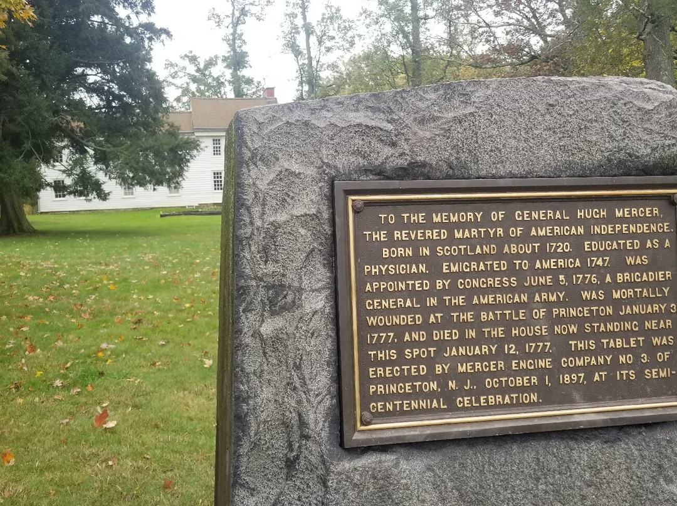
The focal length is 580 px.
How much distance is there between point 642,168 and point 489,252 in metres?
0.80

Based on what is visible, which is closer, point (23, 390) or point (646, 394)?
point (646, 394)

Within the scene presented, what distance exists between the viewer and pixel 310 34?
27453mm

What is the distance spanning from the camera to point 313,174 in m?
2.27

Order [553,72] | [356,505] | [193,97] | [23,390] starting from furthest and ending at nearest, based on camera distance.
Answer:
[193,97] > [553,72] > [23,390] > [356,505]

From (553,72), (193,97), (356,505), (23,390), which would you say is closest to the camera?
(356,505)

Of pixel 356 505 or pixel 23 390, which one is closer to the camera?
pixel 356 505

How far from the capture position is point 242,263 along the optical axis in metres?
2.21

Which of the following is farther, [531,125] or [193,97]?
[193,97]

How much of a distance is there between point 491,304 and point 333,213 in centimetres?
74

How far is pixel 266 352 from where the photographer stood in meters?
2.19

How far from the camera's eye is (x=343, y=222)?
7.39 feet

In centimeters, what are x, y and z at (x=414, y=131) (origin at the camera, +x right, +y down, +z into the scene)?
(31, -49, 235)

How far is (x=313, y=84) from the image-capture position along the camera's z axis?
26.5 m

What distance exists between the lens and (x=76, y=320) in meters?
6.31

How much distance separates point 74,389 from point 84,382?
161mm

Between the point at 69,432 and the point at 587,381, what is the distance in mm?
3182

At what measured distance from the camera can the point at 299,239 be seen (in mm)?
2238

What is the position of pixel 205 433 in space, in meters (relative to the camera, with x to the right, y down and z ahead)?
(-0.88, 1.19, 3.84)

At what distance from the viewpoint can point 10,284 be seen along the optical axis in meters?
8.01

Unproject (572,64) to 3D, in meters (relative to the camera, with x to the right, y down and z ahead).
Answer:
(4.93, -3.96, 12.20)

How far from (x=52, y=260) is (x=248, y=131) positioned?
374 inches

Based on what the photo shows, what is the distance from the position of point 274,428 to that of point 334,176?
0.99 meters
